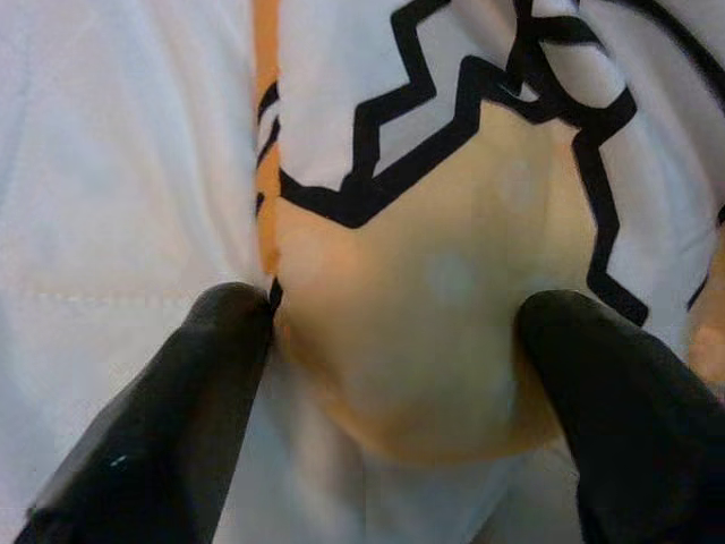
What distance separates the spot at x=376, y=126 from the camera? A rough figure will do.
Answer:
The spot at x=376, y=126 lies at roughly 9 centimetres from the camera.
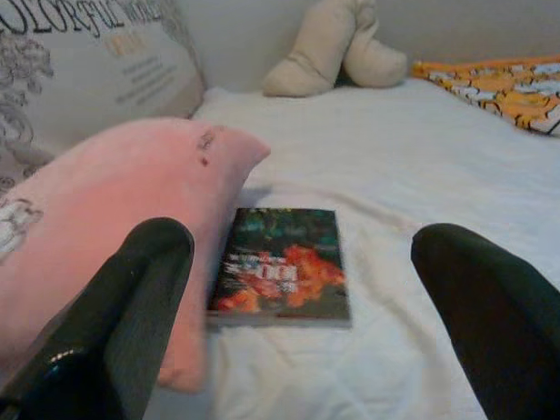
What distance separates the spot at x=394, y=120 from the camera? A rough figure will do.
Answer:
The spot at x=394, y=120 lies at roughly 90 centimetres from the camera.
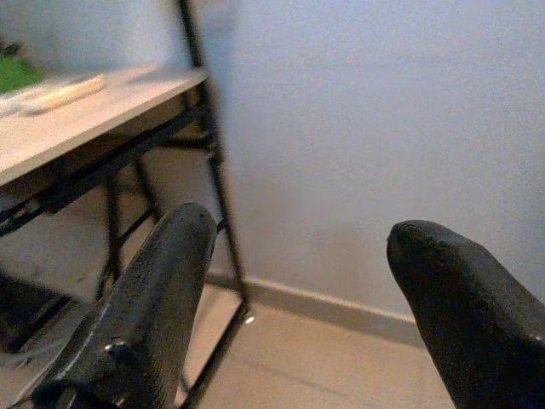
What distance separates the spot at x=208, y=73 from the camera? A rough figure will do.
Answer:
The spot at x=208, y=73 lies at roughly 67 centimetres from the camera.
